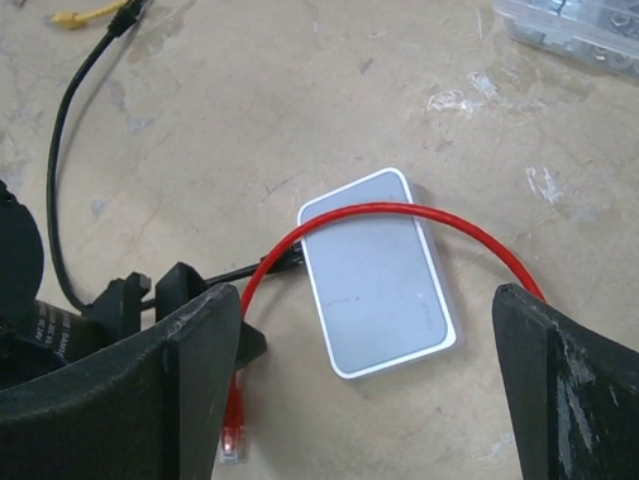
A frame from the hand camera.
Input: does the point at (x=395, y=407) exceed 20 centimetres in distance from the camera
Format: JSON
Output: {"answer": true}
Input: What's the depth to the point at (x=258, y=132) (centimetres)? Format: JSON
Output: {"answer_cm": 38.0}
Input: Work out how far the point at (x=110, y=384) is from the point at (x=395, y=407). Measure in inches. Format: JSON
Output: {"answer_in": 8.9}
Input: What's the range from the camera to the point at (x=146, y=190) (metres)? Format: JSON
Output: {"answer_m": 0.417}
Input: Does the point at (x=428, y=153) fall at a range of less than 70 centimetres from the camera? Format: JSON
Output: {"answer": true}
